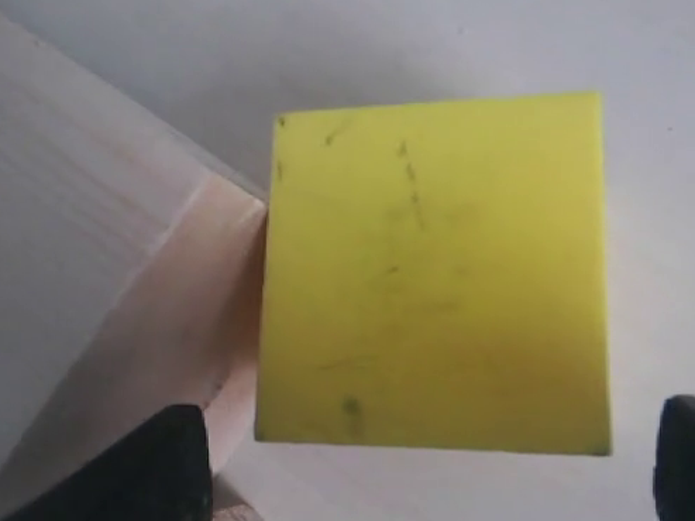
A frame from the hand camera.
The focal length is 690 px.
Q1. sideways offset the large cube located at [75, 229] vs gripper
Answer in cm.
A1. left: 5.8

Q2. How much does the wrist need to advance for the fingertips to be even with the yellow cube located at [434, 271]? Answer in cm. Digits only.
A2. 0.8

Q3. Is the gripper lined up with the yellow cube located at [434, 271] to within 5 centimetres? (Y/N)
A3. Y

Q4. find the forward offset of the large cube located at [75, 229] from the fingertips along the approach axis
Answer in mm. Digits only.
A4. 9

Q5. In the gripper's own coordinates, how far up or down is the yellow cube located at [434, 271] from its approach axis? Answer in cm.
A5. up: 3.0

